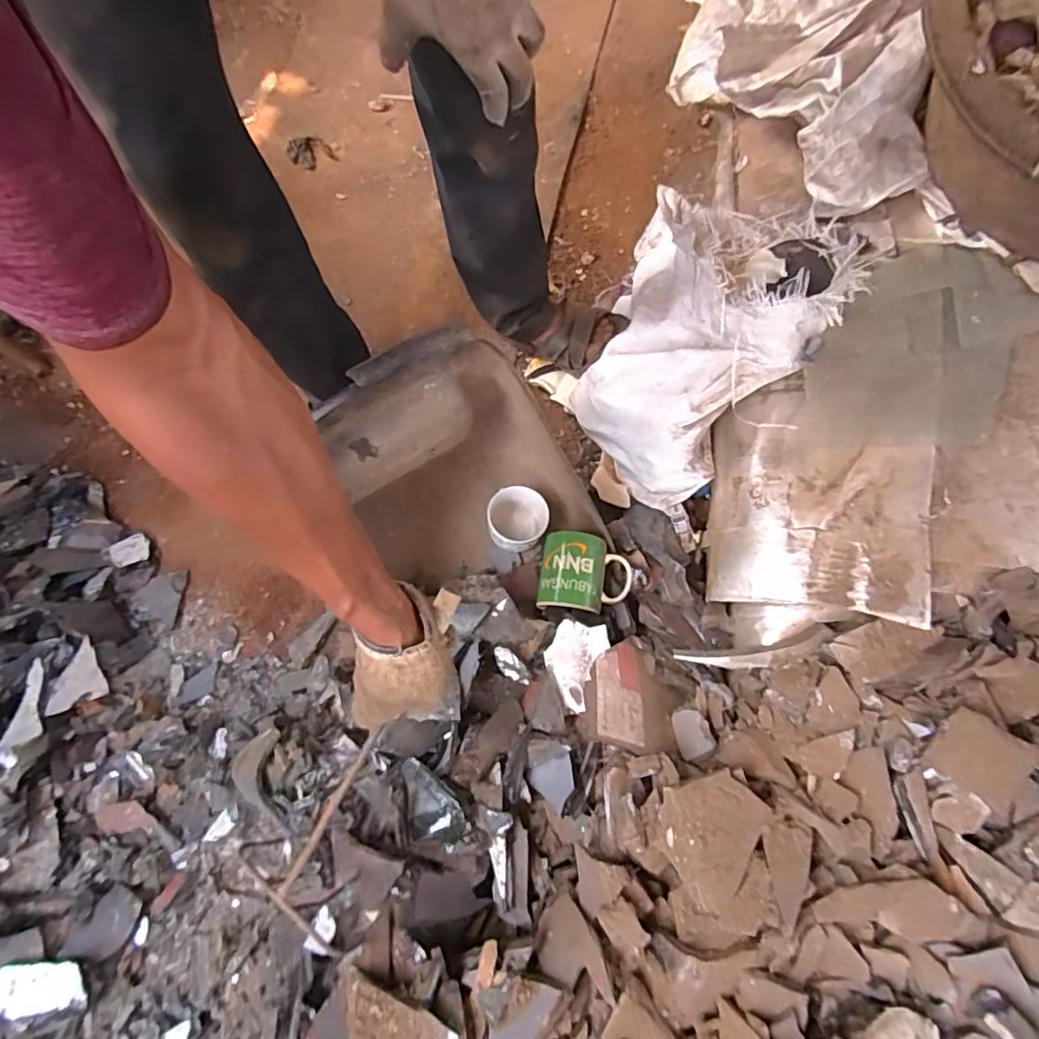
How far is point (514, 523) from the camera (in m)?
0.771
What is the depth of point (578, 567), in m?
0.715
